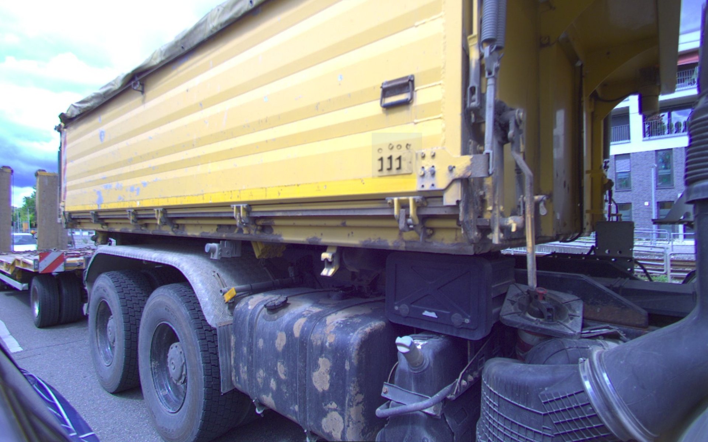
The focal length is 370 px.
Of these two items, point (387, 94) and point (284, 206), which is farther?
point (284, 206)

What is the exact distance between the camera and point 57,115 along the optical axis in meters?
3.99

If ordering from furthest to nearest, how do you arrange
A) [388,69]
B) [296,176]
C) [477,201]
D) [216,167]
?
[216,167] > [296,176] > [388,69] > [477,201]

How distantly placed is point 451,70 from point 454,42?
78 millimetres

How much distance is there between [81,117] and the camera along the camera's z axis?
357 cm

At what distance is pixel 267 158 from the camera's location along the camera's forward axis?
75.0 inches

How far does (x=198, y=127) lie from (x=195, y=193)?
0.42 meters

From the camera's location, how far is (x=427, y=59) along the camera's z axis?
1.20 meters

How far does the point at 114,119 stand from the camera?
2956 mm

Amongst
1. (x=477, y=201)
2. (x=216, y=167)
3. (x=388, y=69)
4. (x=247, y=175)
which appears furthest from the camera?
(x=247, y=175)

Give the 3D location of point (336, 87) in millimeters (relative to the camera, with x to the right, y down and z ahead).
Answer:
(-46, -498, 1420)

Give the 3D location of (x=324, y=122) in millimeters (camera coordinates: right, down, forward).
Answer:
(-97, -384, 1491)

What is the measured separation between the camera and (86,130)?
348cm

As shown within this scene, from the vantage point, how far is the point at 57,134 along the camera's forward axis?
4172 millimetres

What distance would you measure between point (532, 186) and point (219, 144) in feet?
4.24

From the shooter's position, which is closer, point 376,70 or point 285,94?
point 376,70

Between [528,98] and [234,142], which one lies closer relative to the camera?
[528,98]

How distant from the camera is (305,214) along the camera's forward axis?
1.58 metres

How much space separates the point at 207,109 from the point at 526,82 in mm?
1473

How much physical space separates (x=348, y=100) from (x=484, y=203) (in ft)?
2.69

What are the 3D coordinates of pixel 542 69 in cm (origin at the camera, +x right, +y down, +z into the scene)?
(66, -49, 125)

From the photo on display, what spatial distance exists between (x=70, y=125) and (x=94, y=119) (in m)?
0.80

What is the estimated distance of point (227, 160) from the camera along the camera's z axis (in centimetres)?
161
